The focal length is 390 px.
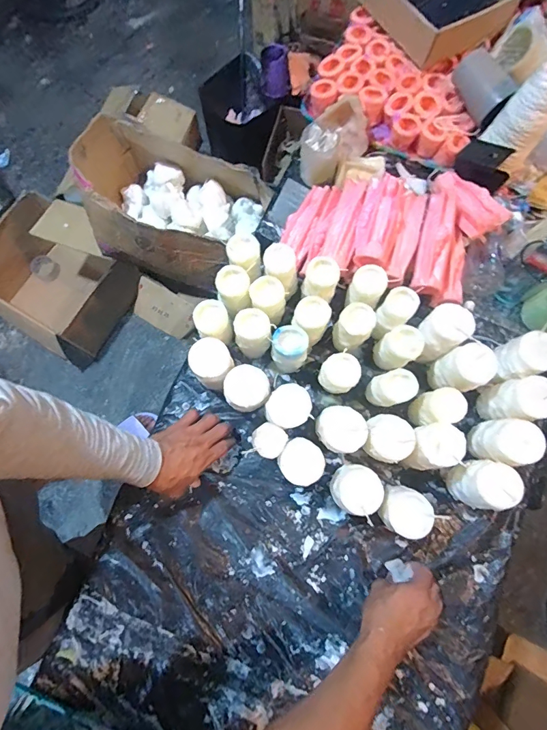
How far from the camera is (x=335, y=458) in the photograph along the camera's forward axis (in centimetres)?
63.0

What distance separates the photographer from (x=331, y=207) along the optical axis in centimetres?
66.5

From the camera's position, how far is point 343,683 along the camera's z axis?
1.423 feet

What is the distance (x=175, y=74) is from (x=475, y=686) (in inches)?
85.42

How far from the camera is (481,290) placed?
2.183 ft

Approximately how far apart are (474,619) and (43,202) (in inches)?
59.96

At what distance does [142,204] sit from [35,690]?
912mm

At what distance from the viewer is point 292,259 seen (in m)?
0.591

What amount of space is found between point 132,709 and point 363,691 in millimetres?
343

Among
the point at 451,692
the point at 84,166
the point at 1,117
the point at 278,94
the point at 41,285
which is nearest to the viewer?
the point at 451,692

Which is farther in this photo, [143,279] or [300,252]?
[143,279]

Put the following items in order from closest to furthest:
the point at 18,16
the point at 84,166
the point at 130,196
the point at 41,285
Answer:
the point at 84,166 < the point at 130,196 < the point at 41,285 < the point at 18,16

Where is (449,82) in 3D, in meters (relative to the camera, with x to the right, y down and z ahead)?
(0.324, -0.520, 0.723)

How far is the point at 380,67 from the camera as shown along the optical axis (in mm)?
753

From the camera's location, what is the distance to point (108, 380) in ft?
4.383

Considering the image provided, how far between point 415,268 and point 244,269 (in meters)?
0.278

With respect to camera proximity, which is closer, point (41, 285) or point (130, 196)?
point (130, 196)

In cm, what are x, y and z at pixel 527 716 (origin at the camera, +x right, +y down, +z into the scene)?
(55.4, 76.6, 85.4)

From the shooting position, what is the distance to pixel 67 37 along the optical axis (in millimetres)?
1676

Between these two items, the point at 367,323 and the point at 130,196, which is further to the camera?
the point at 130,196

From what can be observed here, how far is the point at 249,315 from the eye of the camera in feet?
1.904

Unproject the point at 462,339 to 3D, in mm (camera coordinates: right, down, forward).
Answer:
(273, -37, 566)

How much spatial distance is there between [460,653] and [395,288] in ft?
1.752
